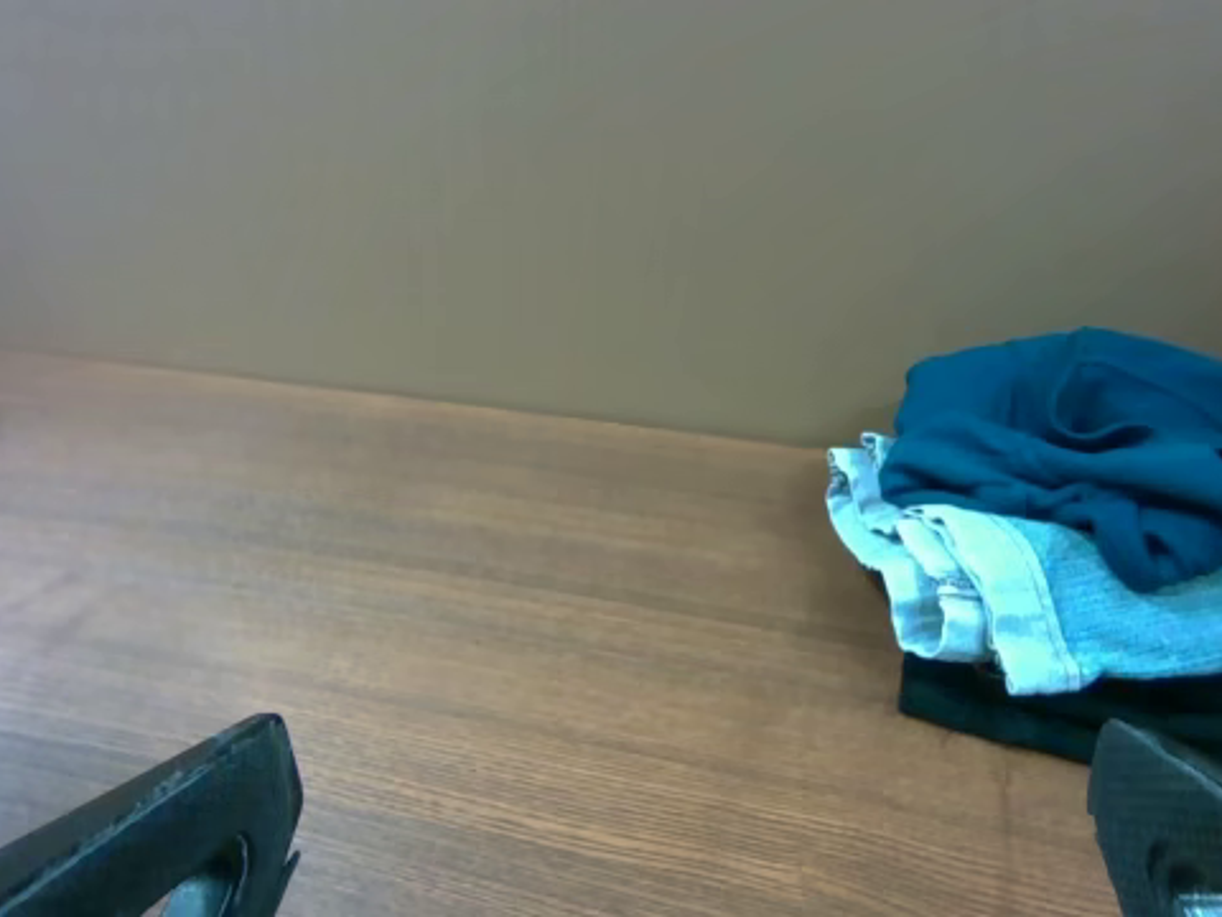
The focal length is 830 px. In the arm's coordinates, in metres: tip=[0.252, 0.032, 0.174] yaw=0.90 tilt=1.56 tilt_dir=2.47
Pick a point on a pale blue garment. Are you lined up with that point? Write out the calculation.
Pale blue garment: at (1027, 599)
Where the gripper would land if lowered straight down: below the image
Offset right in the image ≈ 0.142 m
Offset up in the image ≈ 0.229 m
Image right, in the arm's axes = (cos(yaw), sin(yaw)) = (cos(0.90), sin(0.90)) = (0.622, 0.783)
Image up, in the arm's axes = (-sin(yaw), cos(yaw)) = (-0.783, 0.622)
Move = offset right × image right + offset up × image up = 0.142 × (0.622, 0.783) + 0.229 × (-0.783, 0.622) = (-0.091, 0.254) m
Goal = tip + move = (0.252, 0.032) + (-0.091, 0.254) = (0.161, 0.286) m
Distance to move = √((-0.091)² + 0.254²) = 0.270 m
Lined up (within 0.02 m)? 0.270 ≥ 0.02, so no
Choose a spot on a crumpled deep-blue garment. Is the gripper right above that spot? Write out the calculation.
Crumpled deep-blue garment: at (1141, 459)
Where the gripper would land if lowered straight down: below the image
Offset right in the image ≈ 0.198 m
Offset up in the image ≈ 0.270 m
Image right, in the arm's axes = (cos(yaw), sin(yaw)) = (cos(0.90), sin(0.90)) = (0.622, 0.783)
Image up, in the arm's axes = (-sin(yaw), cos(yaw)) = (-0.783, 0.622)
Move = offset right × image right + offset up × image up = 0.198 × (0.622, 0.783) + 0.270 × (-0.783, 0.622) = (-0.088, 0.323) m
Goal = tip + move = (0.252, 0.032) + (-0.088, 0.323) = (0.164, 0.355) m
Distance to move = √((-0.088)² + 0.323²) = 0.335 m
Lined up (within 0.02 m)? 0.335 ≥ 0.02, so no
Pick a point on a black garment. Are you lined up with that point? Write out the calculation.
Black garment: at (1179, 714)
Where the gripper would land if lowered straight down: below the image
Offset right in the image ≈ 0.206 m
Offset up in the image ≈ 0.199 m
Image right, in the arm's axes = (cos(yaw), sin(yaw)) = (cos(0.90), sin(0.90)) = (0.622, 0.783)
Image up, in the arm's axes = (-sin(yaw), cos(yaw)) = (-0.783, 0.622)
Move = offset right × image right + offset up × image up = 0.206 × (0.622, 0.783) + 0.199 × (-0.783, 0.622) = (-0.028, 0.285) m
Goal = tip + move = (0.252, 0.032) + (-0.028, 0.285) = (0.224, 0.317) m
Distance to move = √((-0.028)² + 0.285²) = 0.286 m
Lined up (within 0.02 m)? 0.286 ≥ 0.02, so no
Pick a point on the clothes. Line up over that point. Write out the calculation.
Clothes: at (1129, 546)
Where the gripper would land if lowered straight down: below the image
Offset right in the image ≈ 0.186 m
Offset up in the image ≈ 0.240 m
Image right, in the arm's axes = (cos(yaw), sin(yaw)) = (cos(0.90), sin(0.90)) = (0.622, 0.783)
Image up, in the arm's axes = (-sin(yaw), cos(yaw)) = (-0.783, 0.622)
Move = offset right × image right + offset up × image up = 0.186 × (0.622, 0.783) + 0.240 × (-0.783, 0.622) = (-0.072, 0.295) m
Goal = tip + move = (0.252, 0.032) + (-0.072, 0.295) = (0.180, 0.327) m
Distance to move = √((-0.072)² + 0.295²) = 0.304 m
Already lined up (within 0.02 m)? 0.304 ≥ 0.02, so no
